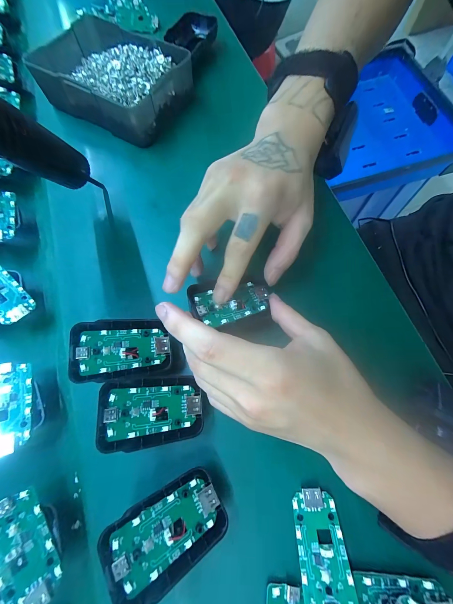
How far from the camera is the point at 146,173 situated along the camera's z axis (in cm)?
28.1

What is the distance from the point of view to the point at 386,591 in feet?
0.506

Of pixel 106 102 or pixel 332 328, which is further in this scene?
pixel 106 102

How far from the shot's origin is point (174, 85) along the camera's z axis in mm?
286

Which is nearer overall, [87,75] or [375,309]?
[375,309]

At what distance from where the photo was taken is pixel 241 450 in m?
0.193

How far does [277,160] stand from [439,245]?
0.742 ft

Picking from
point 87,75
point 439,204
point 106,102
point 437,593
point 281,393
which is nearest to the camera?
point 281,393

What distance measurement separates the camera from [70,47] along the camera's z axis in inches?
11.89

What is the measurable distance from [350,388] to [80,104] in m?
0.398

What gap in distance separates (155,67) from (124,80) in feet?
0.135

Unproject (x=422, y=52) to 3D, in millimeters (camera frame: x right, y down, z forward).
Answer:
(834, -1060, 1040)

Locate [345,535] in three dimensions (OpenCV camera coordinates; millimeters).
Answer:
(81, 159, 167)

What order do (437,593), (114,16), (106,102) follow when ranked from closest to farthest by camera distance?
(437,593) → (106,102) → (114,16)

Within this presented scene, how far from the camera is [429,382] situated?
0.598 ft

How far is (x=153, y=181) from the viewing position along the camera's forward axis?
0.277 metres

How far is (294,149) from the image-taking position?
19.1 cm

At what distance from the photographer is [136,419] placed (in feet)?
0.556

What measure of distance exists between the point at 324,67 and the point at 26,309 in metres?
0.311

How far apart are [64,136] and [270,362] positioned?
372 millimetres

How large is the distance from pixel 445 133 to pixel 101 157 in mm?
948

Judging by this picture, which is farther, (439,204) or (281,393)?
(439,204)

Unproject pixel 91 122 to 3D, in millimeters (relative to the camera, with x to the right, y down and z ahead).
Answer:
(-169, -224, 306)
